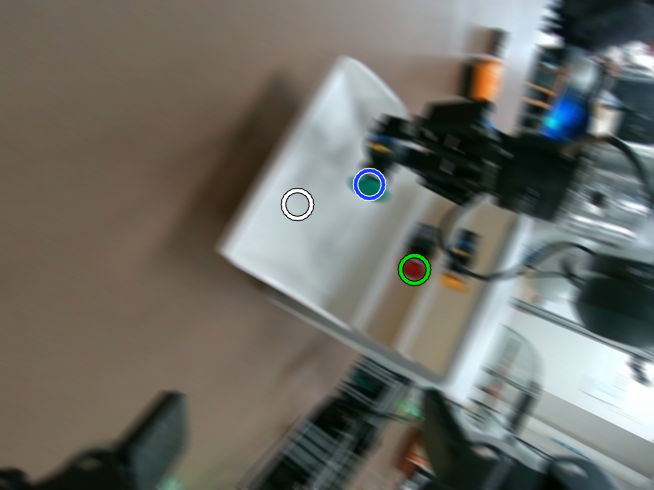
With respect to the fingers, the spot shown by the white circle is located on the left.
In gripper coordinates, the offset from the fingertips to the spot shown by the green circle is 12.8cm right, 0.0cm up and 39.3cm forward.
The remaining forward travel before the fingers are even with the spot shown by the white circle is 31.9cm.
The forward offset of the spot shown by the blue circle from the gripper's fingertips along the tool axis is 27.3cm.
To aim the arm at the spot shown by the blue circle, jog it 5.2cm right and 10.9cm up.
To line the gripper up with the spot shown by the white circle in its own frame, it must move 8.8cm up.
